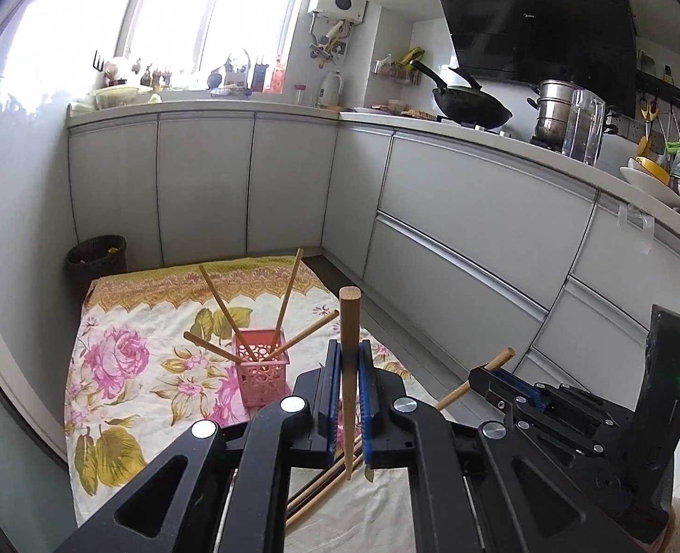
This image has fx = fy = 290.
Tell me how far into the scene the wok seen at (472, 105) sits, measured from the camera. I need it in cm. Approximately 82.8cm
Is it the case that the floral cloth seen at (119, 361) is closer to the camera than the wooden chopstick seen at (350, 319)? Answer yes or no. No
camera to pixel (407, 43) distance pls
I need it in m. Approximately 1.331m
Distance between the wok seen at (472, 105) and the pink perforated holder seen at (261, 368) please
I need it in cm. Approximately 105.7cm
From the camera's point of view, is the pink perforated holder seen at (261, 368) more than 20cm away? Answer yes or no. Yes
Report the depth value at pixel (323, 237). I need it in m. Approximately 1.488m
